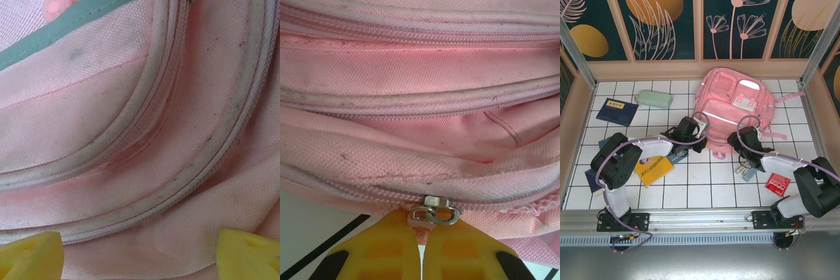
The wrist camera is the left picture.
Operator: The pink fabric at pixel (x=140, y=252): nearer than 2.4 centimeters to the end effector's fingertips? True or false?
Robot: True
